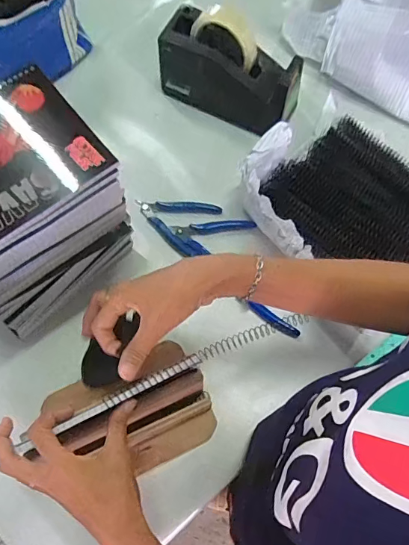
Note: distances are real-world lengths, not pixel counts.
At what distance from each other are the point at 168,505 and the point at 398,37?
689 mm

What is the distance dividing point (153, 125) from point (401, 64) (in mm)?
360

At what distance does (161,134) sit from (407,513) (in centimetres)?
60.3

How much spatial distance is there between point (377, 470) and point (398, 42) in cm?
60.6

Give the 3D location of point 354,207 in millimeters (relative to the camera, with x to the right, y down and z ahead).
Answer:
(204, -83, 604)

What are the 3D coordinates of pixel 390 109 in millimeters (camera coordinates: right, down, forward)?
(274, -233, 682)

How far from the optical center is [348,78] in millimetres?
679

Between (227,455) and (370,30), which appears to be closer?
(227,455)

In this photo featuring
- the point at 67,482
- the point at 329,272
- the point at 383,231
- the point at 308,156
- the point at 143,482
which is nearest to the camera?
the point at 67,482

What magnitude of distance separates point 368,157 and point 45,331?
516mm

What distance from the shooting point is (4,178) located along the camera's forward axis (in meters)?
0.39

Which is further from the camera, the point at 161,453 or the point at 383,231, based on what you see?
the point at 383,231

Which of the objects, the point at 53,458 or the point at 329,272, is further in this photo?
the point at 329,272

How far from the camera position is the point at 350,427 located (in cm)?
30.0

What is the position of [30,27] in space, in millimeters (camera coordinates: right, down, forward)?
(-229, -310, 599)

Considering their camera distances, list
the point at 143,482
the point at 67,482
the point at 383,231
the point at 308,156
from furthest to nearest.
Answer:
the point at 308,156
the point at 383,231
the point at 143,482
the point at 67,482

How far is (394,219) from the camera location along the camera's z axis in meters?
0.59

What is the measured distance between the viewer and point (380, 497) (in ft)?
0.75

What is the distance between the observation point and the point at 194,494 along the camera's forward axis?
0.46m

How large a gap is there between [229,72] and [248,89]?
34 mm

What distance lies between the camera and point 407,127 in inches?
26.58

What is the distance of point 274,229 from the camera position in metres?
0.53

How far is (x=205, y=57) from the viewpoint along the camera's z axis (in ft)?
2.02
